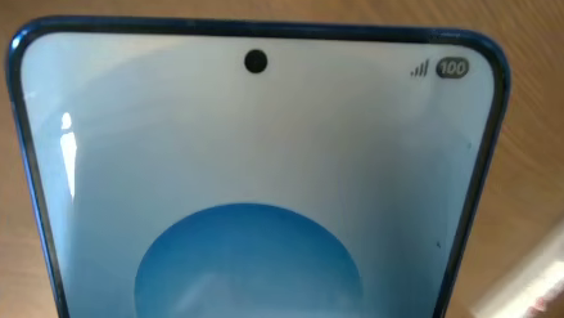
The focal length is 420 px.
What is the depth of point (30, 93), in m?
0.063
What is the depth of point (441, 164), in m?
0.069
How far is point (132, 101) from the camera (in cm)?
6.4
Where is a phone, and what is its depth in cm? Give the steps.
Position in the image: (257, 155)
Endpoints: (40, 232), (463, 244)
Size in the image = sqrt((463 - 40)^2 + (244 - 232)^2) = 423 px
Actual size: about 7.5 cm
Distance from the camera = focal length * actual size / size in the image = 420 * 7.5 / 423 = 7.4 cm
